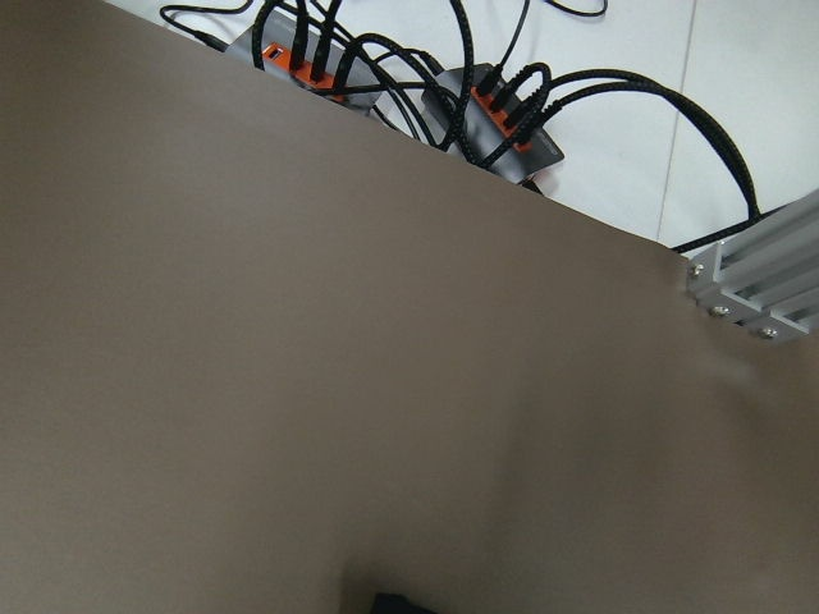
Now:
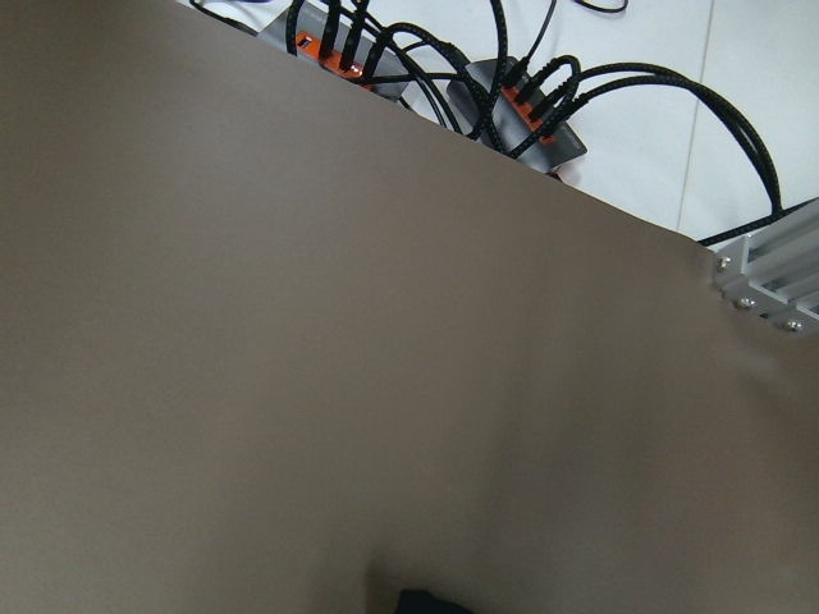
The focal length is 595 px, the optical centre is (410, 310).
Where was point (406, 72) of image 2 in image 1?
[377, 82]
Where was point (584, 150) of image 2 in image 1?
[561, 156]
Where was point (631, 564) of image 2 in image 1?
[603, 578]
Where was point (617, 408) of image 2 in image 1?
[589, 420]
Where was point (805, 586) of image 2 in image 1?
[782, 597]
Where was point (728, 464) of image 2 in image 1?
[703, 475]
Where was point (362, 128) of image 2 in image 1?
[330, 141]
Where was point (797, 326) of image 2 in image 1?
[773, 333]
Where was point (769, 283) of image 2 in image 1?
[742, 290]
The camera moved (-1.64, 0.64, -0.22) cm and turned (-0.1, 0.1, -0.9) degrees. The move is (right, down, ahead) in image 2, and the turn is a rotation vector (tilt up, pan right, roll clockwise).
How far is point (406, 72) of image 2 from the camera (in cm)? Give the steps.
Match in image 1: (377, 82)
Lens distortion: small
With the camera's turn undone = (377, 82) rotated by (0.1, -0.1, 0.9) degrees = (380, 80)
Shift in x = 380 − 406 = -26 px
Pixels from centre = 380 − 410 = -30 px
Depth = (focal length × move right − pixels from centre × move ahead) ÷ shift = (595 × (-1.64) − (-30) × (-0.22)) ÷ (-26) = (-975.8 − 6.6) ÷ (-26) = -982.4 ÷ (-26) = 37.8 cm
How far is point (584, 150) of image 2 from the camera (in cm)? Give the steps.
Match in image 1: (561, 156)
Lens distortion: small
With the camera's turn undone = (561, 156) rotated by (0.1, -0.1, 0.9) degrees = (562, 157)
Shift in x = 562 − 584 = -22 px
Pixels from centre = 562 − 410 = 152 px
Depth = (focal length × move right − pixels from centre × move ahead) ÷ shift = (595 × (-1.64) − 152 × (-0.22)) ÷ (-22) = (-975.8 − (-33.44)) ÷ (-22) = -942.36 ÷ (-22) = 42.8 cm
